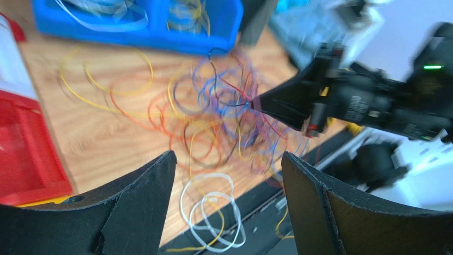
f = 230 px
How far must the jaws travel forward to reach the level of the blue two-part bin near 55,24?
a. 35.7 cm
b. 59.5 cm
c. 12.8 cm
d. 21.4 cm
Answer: d
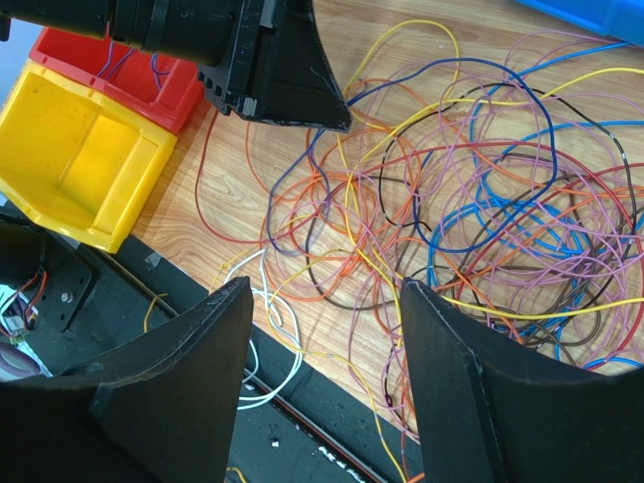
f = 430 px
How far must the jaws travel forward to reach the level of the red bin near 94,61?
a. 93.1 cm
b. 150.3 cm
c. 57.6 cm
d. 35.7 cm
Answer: d
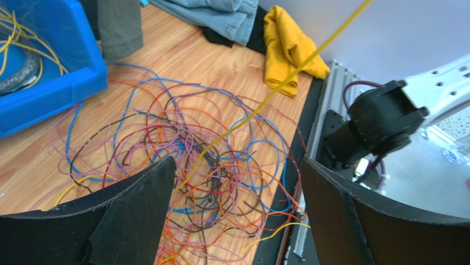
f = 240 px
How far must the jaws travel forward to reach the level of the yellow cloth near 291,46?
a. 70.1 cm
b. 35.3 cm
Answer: b
